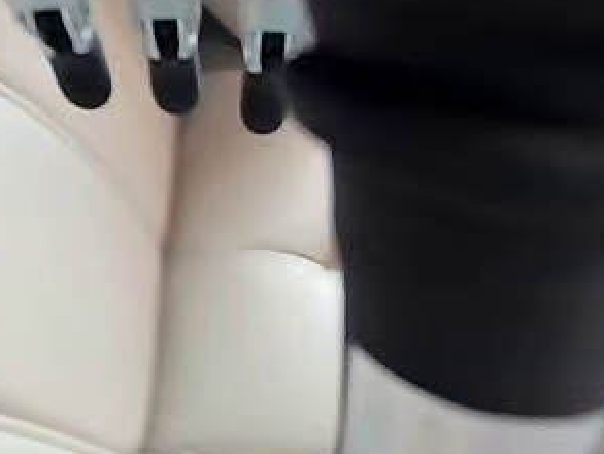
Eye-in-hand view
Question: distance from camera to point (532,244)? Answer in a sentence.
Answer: The camera is separated from point (532,244) by 5.3 centimeters.

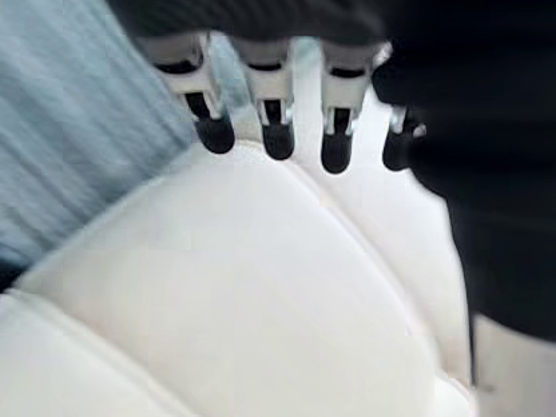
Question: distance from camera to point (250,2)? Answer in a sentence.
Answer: The camera is separated from point (250,2) by 6.6 centimeters.

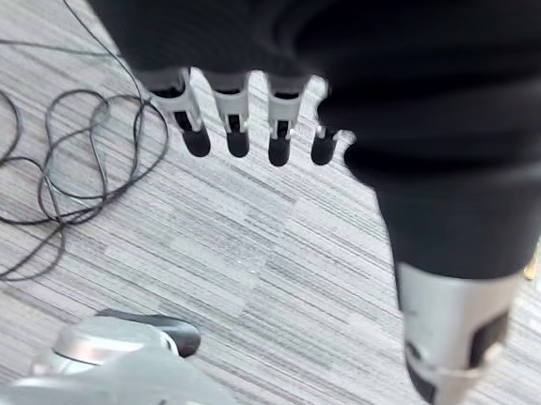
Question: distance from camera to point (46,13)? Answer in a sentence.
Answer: The camera is separated from point (46,13) by 64.5 centimeters.

